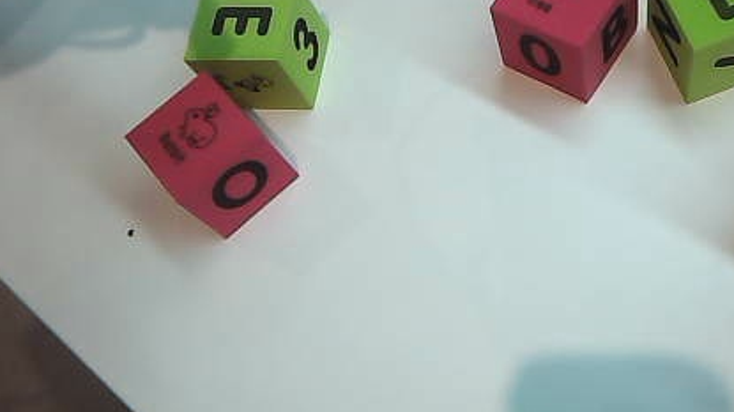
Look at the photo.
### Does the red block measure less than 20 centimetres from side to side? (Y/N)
Y

